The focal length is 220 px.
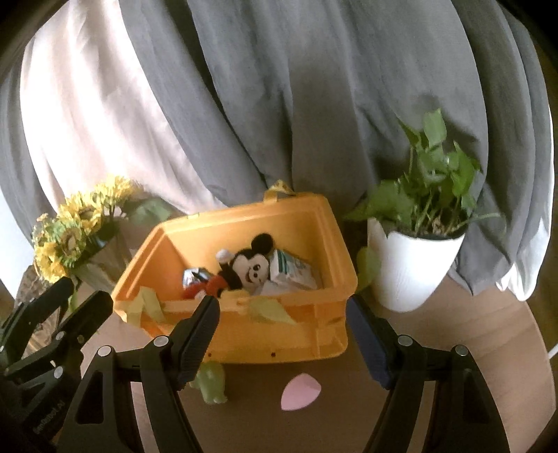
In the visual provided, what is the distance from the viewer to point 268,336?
224 mm

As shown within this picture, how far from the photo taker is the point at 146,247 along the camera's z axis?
11.06 inches

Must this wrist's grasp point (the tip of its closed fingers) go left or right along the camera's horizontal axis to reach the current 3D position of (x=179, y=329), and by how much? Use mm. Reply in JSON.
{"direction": "left", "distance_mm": 45}

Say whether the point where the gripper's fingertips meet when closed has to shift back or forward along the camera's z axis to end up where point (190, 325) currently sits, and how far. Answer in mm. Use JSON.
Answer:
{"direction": "back", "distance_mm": 47}

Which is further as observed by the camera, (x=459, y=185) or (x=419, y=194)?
(x=419, y=194)

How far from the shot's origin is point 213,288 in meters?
0.265

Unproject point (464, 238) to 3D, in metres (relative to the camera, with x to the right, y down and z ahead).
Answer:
(0.319, -0.002, 0.273)

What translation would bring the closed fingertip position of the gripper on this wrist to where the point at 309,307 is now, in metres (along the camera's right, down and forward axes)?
(0.021, 0.017, 0.035)

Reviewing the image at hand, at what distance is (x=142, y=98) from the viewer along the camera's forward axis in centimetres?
28.1

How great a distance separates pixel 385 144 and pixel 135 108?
0.457 metres

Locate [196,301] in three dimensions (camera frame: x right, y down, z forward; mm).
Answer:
(-78, 57, 179)

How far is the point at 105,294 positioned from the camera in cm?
9.3

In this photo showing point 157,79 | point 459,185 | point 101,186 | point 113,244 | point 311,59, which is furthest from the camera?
point 113,244

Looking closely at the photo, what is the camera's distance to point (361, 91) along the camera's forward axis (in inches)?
10.59

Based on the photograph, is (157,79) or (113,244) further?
(113,244)

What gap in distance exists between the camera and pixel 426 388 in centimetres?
17.2

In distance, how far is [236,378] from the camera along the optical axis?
236mm

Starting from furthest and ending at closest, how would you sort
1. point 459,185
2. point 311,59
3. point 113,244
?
point 113,244 > point 311,59 > point 459,185

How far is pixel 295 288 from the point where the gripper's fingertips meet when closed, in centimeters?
17.2

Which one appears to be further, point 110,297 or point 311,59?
point 311,59

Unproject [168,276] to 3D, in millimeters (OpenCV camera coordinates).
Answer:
(-187, 61, 316)

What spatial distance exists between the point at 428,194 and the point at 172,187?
0.406 m

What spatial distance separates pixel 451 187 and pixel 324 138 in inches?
6.63

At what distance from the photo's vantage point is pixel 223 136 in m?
0.280

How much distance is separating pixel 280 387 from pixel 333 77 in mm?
384

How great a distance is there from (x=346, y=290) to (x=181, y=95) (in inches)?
12.70

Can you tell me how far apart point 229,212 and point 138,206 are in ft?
0.656
